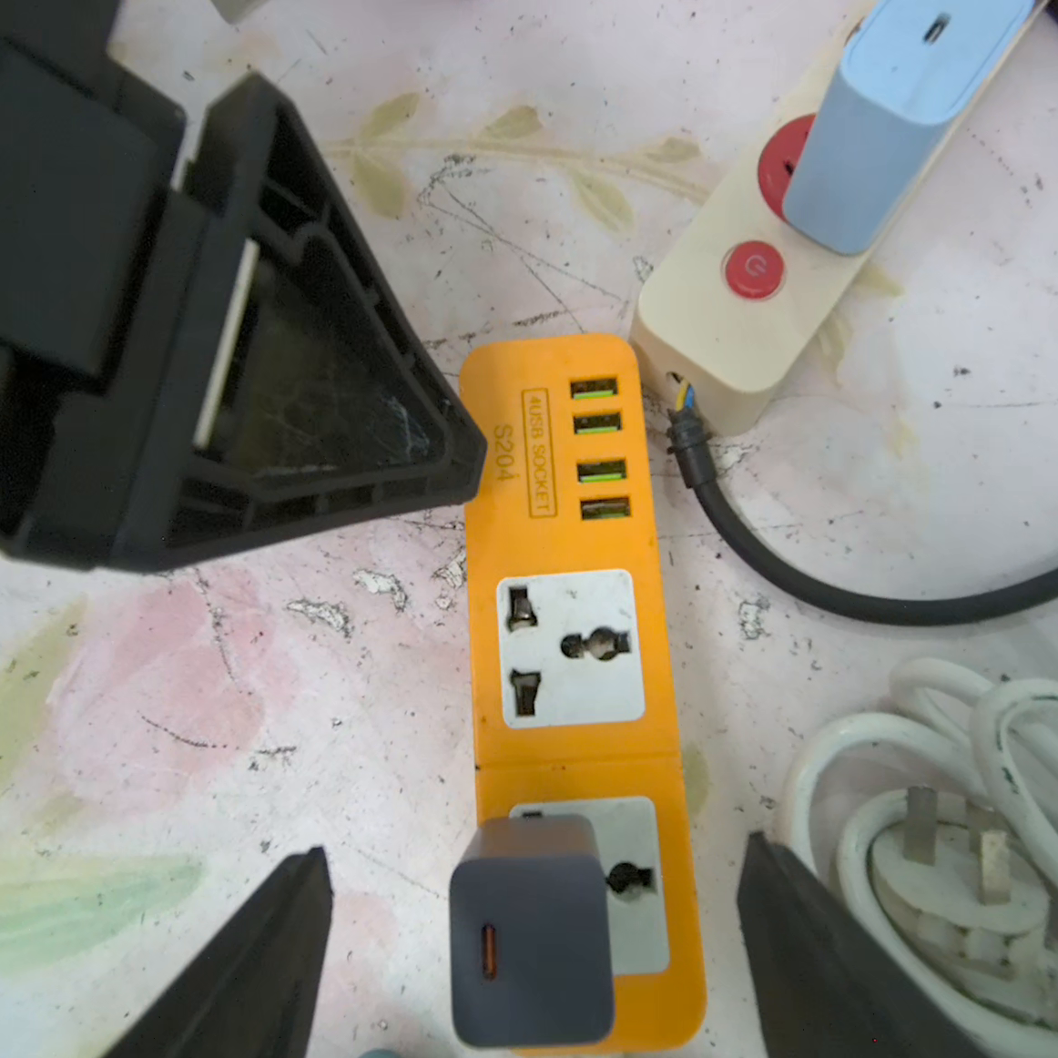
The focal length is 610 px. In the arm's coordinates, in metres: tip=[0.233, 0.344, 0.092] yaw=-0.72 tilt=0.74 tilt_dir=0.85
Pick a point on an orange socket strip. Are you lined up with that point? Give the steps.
Orange socket strip: pixel (570, 644)
Spot straight below the gripper: (531, 864)
Offset right in the picture ≈ 0.009 m
Offset up in the picture ≈ 0.040 m
Picture right, in the arm's axes = (cos(yaw), sin(yaw)) = (cos(-0.72), sin(-0.72)) = (0.752, -0.659)
Picture up, in the arm's axes = (-sin(yaw), cos(yaw)) = (0.659, 0.752)
Move = offset right × picture right + offset up × picture up = 0.009 × (0.752, -0.659) + 0.040 × (0.659, 0.752) = (0.033, 0.024) m
Goal = tip + move = (0.233, 0.344) + (0.033, 0.024) = (0.266, 0.368) m
Distance to move = √(0.033² + 0.024²) = 0.041 m
Lined up (within 0.02 m)? 0.041 ≥ 0.02, so no
